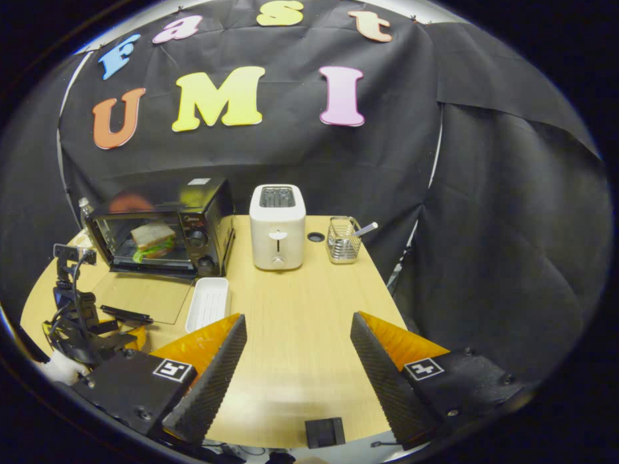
- what is distance of the point at x=168, y=292 to the camera
- 38.2 cm
- So how far away from us is the point at x=145, y=268 in this picture?
- 39.4 cm
- If you stretched a string from the point at x=168, y=292 straight to the point at x=138, y=128, how long would it be?
- 69.4 cm
- Looking at this photo, what's the depth of the point at x=138, y=128?
- 50.4 cm
- what is distance of the point at x=204, y=369 to the camera
- 6.8 cm
- Of the two, the point at x=178, y=372 and the point at x=357, y=180, which one is farther back?
- The point at x=357, y=180
